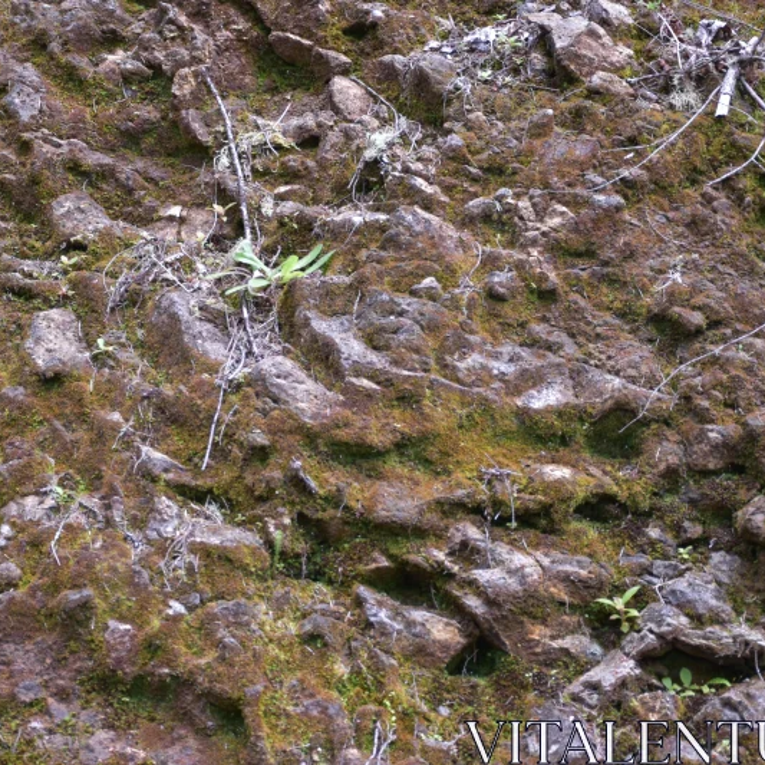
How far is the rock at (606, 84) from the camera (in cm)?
441.0
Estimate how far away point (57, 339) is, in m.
3.730
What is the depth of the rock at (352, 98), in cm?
456.2
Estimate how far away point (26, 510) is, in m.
3.260
